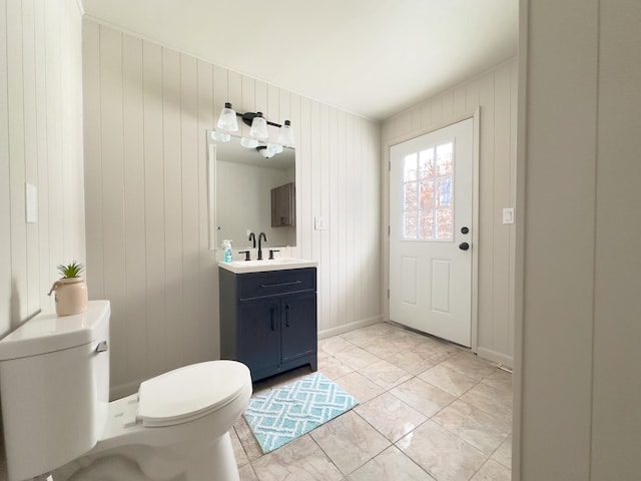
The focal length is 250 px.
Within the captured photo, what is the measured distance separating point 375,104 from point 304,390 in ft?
8.52

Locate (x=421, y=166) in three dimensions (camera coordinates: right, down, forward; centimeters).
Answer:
(101, -74, 248)

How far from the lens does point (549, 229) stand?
0.61m

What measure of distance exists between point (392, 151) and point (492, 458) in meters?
2.57

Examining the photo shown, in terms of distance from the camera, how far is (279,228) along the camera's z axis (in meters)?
2.20

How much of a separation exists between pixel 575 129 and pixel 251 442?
172cm

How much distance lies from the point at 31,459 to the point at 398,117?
3179 mm

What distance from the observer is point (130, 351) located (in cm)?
162

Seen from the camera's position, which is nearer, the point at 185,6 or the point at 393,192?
the point at 185,6

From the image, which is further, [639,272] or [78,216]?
[78,216]

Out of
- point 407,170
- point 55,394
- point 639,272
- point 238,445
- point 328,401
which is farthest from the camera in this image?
point 407,170

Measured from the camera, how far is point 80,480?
78cm

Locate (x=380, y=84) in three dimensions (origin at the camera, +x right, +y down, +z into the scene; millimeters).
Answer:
(521, -1361, 2156)

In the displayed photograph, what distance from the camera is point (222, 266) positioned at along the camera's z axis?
180 cm

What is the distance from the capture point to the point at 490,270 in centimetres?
203

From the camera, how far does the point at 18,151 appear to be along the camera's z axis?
2.28ft

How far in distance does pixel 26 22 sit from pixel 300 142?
1.70 metres

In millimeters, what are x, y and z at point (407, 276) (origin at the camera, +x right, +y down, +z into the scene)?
(929, 381, 2646)

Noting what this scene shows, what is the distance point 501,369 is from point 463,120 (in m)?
2.05

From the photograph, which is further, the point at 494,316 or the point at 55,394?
the point at 494,316

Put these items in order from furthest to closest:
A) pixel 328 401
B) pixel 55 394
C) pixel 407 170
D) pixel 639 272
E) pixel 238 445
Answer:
pixel 407 170, pixel 328 401, pixel 238 445, pixel 55 394, pixel 639 272

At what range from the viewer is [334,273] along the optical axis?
8.32 ft

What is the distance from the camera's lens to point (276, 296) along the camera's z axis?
1717 millimetres
